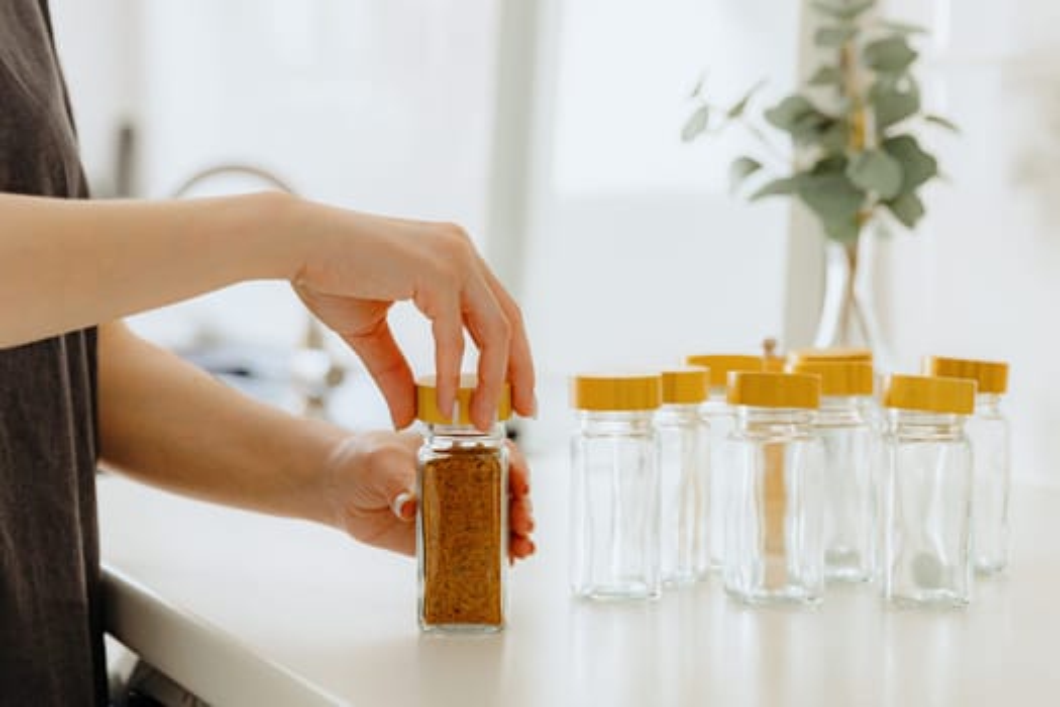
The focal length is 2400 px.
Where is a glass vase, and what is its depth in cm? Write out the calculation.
Position in the image: (853, 297)
Opposite edges: (846, 241), (879, 370)
Apparent size = √((879 − 846)² + (370 − 241)²) = 133 px
Real size ≈ 9.3 cm
Distance = focal length × real size / apparent size = 2400 × 9.3 / 133 = 167.8 cm
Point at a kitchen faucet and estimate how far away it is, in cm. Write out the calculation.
Position in the image: (311, 346)
Opposite edges: (225, 164), (326, 415)
Apparent size = √((326 − 225)² + (415 − 164)²) = 271 px
Real size ≈ 22.5 cm
Distance = focal length × real size / apparent size = 2400 × 22.5 / 271 = 199.3 cm
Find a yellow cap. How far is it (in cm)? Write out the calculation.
Position in the image: (461, 400)
Opposite edges: (416, 400), (509, 402)
Apparent size = √((509 − 416)² + (402 − 400)²) = 93 px
Real size ≈ 4.2 cm
Distance = focal length × real size / apparent size = 2400 × 4.2 / 93 = 108.4 cm
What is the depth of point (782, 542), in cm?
118.4
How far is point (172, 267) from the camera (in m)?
1.021
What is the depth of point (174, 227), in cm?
102.0
